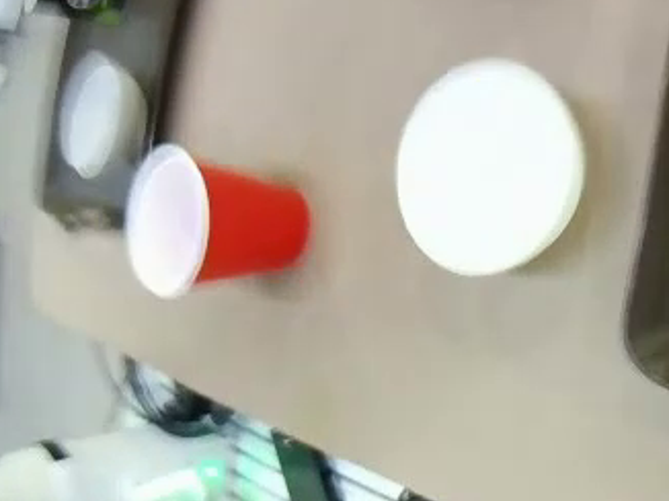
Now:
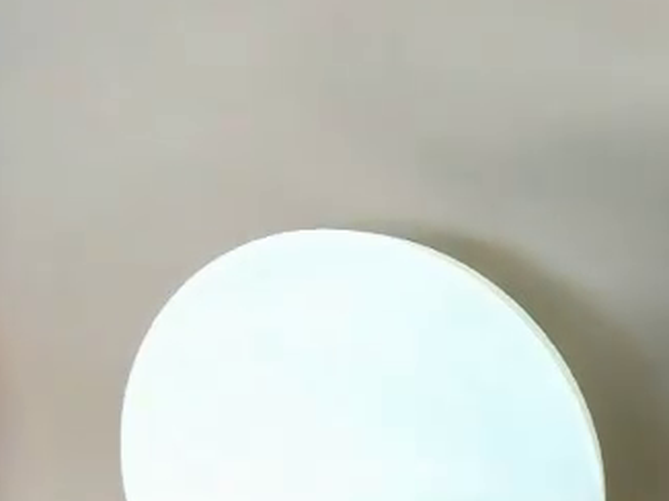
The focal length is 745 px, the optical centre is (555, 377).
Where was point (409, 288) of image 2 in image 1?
[503, 80]
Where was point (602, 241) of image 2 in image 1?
[597, 72]
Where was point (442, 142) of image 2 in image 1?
[532, 48]
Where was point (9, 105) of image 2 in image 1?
[339, 72]
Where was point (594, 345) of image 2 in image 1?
[599, 115]
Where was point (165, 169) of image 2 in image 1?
[420, 84]
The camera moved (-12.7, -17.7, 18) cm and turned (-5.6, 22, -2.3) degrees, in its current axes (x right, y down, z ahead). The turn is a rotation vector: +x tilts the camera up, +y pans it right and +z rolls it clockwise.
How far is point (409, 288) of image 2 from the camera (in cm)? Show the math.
In image 1: (503, 80)
Lens distortion: too large to triangulate
Depth ≈ 13.8 cm
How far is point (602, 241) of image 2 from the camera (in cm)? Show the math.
In image 1: (597, 72)
Lens distortion: too large to triangulate
Depth ≈ 17.8 cm
